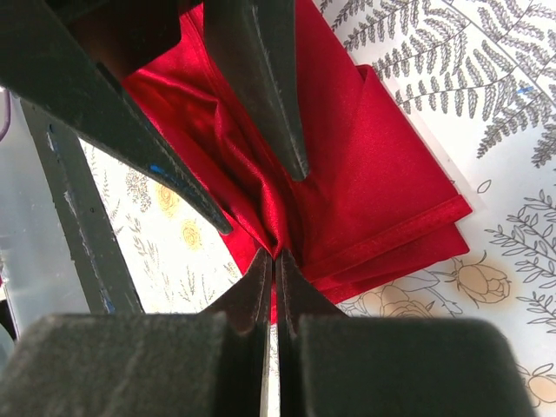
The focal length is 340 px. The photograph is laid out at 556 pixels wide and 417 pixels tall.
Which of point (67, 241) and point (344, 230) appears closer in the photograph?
point (344, 230)

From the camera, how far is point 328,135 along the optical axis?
0.166m

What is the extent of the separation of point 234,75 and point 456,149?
9.5 cm

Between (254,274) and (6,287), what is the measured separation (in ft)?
2.747

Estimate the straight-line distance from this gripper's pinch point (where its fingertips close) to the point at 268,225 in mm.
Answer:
17

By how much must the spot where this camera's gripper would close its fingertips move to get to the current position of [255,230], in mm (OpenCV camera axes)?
(-9, -11, 8)

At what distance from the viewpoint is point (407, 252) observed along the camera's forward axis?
5.88 inches

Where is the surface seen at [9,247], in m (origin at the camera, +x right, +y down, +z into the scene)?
(-0.523, 0.068, 0.655)

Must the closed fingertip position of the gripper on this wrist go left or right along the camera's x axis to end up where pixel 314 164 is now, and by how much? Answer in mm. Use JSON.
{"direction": "right", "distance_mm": 20}

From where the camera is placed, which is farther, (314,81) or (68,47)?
(314,81)

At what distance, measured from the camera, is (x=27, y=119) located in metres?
0.488

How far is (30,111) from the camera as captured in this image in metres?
0.476

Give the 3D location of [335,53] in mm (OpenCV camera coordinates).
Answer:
(28, -77, 164)

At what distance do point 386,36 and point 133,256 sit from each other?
28.7cm

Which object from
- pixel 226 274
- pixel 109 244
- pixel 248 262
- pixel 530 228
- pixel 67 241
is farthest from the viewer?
pixel 67 241

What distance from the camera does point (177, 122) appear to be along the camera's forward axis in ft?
0.680

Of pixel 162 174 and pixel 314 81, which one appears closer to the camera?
pixel 162 174

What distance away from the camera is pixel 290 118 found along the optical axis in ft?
0.415

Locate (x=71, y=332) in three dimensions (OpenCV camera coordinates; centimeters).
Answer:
(-2.0, 1.2, 3.3)

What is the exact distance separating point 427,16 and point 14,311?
863 millimetres

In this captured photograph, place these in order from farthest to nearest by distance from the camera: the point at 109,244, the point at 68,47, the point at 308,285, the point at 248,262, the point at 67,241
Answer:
the point at 67,241 > the point at 109,244 > the point at 248,262 > the point at 308,285 > the point at 68,47

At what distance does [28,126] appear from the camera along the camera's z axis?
0.492 m

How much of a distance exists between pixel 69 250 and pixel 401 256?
1.430 ft

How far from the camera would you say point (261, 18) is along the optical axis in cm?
9.9

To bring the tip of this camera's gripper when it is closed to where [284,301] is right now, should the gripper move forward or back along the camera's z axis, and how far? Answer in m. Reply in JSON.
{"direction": "back", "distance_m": 0.060}

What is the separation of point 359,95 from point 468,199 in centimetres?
6.6

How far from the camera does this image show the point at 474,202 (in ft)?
0.453
